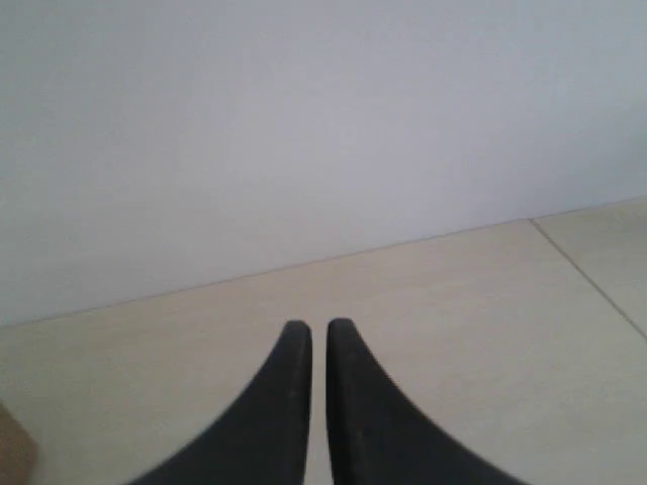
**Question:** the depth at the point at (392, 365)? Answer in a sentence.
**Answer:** The depth of the point at (392, 365) is 628 mm.

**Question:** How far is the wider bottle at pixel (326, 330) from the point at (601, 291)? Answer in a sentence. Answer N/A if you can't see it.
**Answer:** N/A

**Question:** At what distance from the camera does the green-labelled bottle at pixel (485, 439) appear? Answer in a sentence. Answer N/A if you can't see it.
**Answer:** N/A

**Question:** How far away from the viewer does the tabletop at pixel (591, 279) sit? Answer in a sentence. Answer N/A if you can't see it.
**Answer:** In this image, the depth of the tabletop at pixel (591, 279) is roughly 699 mm.

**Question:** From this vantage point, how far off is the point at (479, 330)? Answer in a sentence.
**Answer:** As far as I can tell, the point at (479, 330) is 651 mm from the camera.

